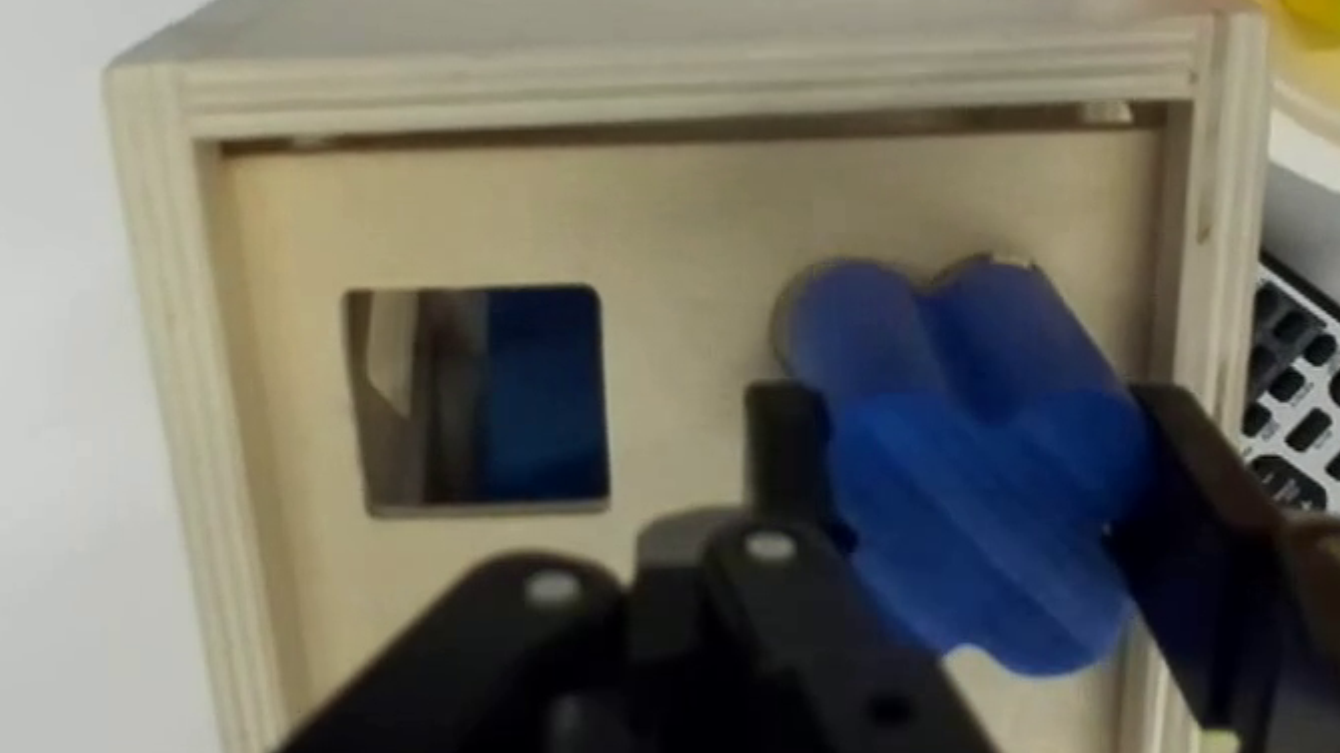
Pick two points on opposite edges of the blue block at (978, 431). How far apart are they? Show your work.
Physical size: about 5.0 cm
Edge pixels: (930, 286), (1060, 675)
Size in the image = sqrt((1060 - 930)^2 + (675 - 286)^2) = 410 px
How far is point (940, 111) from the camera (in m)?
0.185
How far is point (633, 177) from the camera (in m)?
0.186
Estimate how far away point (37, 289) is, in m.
0.334
